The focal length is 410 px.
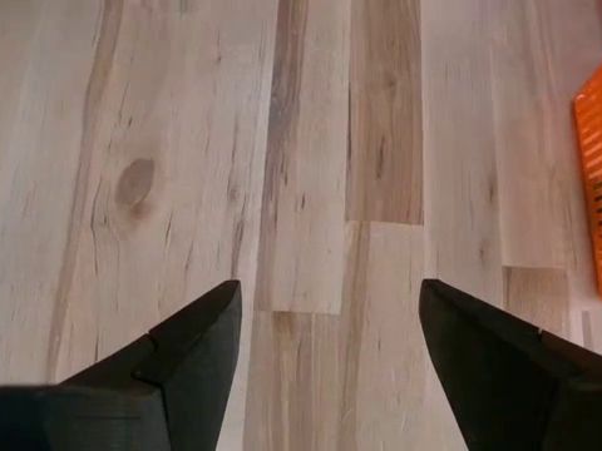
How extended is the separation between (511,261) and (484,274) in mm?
18

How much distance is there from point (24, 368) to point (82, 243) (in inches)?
2.42

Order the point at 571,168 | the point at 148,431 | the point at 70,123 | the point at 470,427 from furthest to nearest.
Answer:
1. the point at 571,168
2. the point at 70,123
3. the point at 470,427
4. the point at 148,431

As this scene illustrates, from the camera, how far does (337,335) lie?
202mm

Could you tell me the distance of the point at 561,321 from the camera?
0.216 metres

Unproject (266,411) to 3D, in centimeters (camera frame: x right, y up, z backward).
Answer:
(-1.6, -8.8, -19.0)

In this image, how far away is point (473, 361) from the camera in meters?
0.080

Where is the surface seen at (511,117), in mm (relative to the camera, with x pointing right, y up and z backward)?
(126, 65, -242)

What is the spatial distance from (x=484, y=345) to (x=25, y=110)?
239 millimetres

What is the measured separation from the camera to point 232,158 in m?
0.217

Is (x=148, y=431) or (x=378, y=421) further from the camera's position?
(x=378, y=421)

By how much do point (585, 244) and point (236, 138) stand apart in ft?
0.670

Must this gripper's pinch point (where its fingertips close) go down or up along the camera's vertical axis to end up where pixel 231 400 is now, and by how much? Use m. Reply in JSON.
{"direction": "down", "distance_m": 0.064}

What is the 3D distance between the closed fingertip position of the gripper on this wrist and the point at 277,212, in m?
0.109

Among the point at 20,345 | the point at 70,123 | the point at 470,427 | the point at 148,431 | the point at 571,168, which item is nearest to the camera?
the point at 148,431

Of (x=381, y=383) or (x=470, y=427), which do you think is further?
(x=381, y=383)

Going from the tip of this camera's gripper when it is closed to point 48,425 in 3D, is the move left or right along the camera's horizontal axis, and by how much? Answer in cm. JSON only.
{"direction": "left", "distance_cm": 3.3}

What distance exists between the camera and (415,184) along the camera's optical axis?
225 millimetres

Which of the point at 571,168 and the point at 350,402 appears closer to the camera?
the point at 350,402

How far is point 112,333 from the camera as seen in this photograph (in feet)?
0.625

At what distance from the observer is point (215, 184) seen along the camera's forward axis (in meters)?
0.213

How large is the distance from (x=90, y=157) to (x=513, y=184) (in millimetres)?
232

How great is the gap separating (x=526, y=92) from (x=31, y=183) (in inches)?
11.18

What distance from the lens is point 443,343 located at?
0.303 feet

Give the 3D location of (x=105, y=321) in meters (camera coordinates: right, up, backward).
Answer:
(-0.093, -0.046, -0.192)

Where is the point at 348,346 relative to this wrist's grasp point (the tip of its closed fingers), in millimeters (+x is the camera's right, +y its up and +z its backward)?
(13, -41, -92)

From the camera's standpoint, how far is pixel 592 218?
8.94 inches
